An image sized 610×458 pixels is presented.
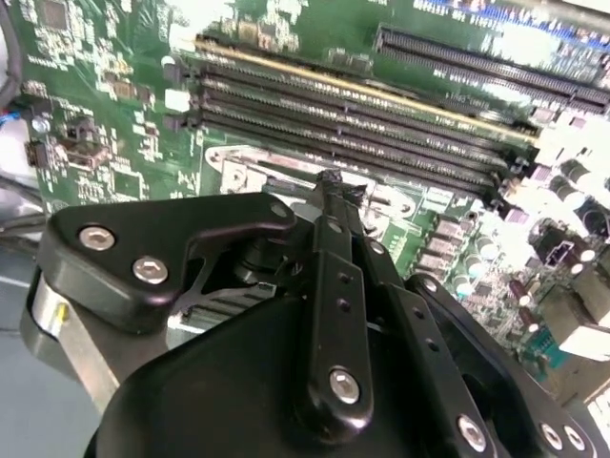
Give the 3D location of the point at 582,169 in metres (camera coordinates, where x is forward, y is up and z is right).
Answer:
(0.158, 0.024, 0.118)

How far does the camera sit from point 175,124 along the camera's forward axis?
0.154m

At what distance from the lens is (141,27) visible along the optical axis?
153 millimetres

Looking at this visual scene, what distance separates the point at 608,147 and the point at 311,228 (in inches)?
5.27

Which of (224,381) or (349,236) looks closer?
(224,381)

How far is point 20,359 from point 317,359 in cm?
21.5

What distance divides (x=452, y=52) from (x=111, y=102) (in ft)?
0.482

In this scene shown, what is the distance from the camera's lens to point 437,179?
168 millimetres

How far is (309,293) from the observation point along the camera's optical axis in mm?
86

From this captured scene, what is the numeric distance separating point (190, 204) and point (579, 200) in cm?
16.0

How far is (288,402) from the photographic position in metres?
0.063

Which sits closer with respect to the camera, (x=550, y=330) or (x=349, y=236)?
(x=349, y=236)

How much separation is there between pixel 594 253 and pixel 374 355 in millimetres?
146

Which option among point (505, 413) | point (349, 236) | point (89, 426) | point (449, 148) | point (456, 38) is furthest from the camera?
point (89, 426)

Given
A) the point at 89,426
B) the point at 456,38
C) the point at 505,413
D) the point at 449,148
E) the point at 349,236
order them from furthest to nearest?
the point at 89,426 > the point at 449,148 > the point at 456,38 > the point at 349,236 > the point at 505,413

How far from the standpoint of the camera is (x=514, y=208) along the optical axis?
156mm

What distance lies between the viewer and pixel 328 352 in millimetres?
67

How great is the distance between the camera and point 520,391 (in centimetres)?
8.5

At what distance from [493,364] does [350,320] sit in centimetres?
4.3

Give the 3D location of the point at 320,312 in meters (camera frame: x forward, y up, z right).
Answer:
(0.076, -0.017, 0.003)

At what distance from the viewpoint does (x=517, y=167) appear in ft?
0.491

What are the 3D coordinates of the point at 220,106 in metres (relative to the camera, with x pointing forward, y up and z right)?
(0.163, 0.052, -0.036)

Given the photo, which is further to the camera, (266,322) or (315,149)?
(315,149)
